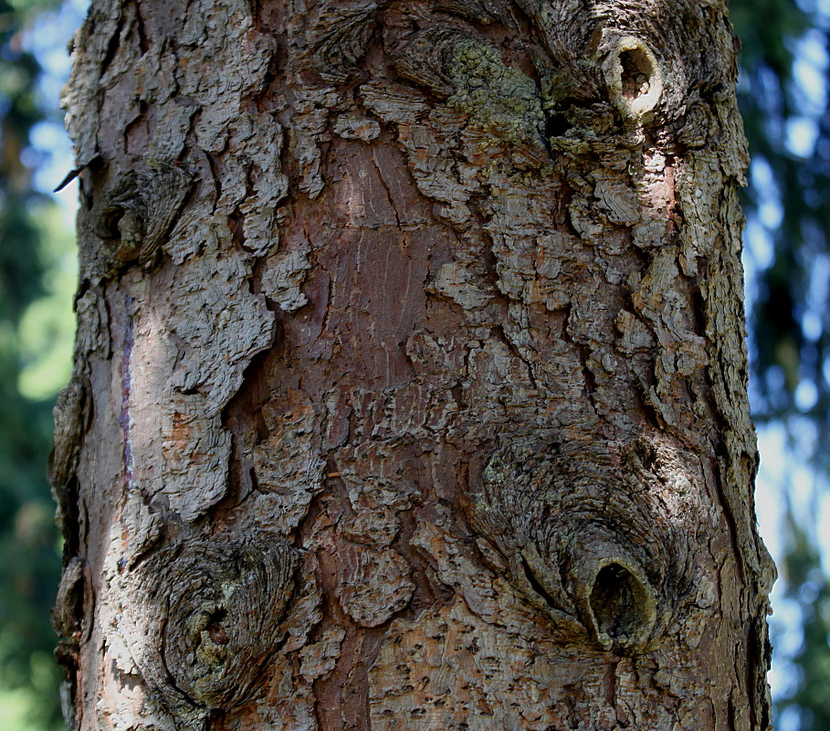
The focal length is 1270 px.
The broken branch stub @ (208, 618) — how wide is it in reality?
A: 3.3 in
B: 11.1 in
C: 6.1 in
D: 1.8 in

A

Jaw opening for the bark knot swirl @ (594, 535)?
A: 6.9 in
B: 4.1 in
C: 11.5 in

B

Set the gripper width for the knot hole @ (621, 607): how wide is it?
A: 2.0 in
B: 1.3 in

B

